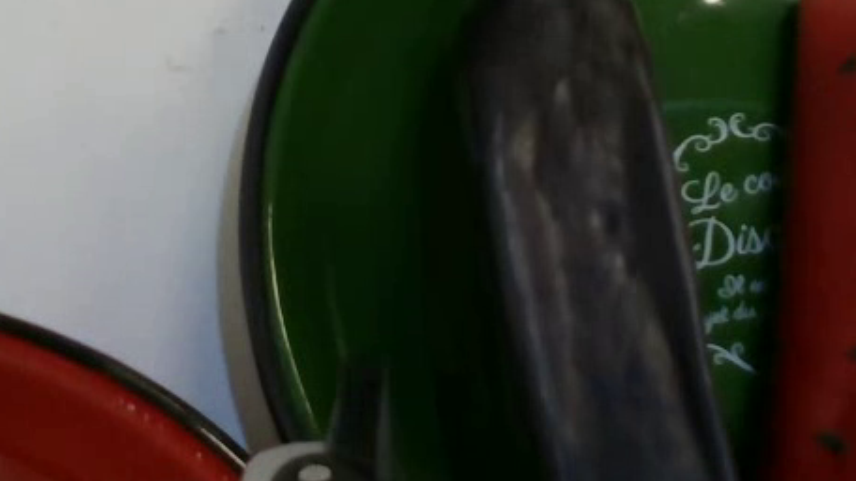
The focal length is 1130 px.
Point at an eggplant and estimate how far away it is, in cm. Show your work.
Position in the image: (596, 263)
Edges: (502, 291), (690, 252)
Apparent size = √((690 - 502)² + (291 - 252)²) = 192 px
Physical size ≈ 3.6 cm
Distance = focal length · physical size / apparent size = 1130 · 3.6 / 192 = 21.2 cm
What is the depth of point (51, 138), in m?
0.259
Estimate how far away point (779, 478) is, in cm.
23.2
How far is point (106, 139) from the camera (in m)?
0.260
